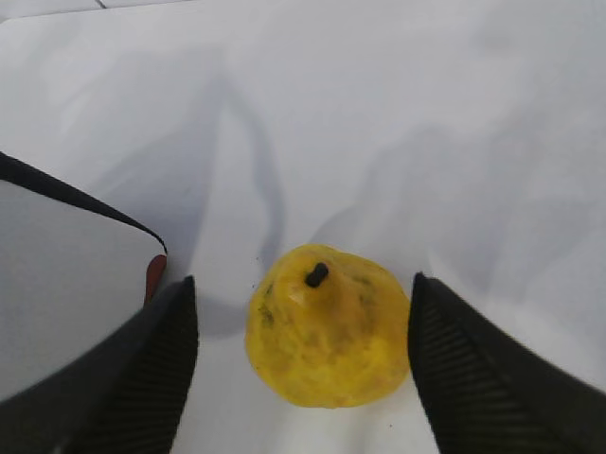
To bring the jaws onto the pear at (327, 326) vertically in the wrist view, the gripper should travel 3 centimeters down.
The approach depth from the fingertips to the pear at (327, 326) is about 3 centimeters.
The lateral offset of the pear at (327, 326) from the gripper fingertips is 1 centimeter to the right.
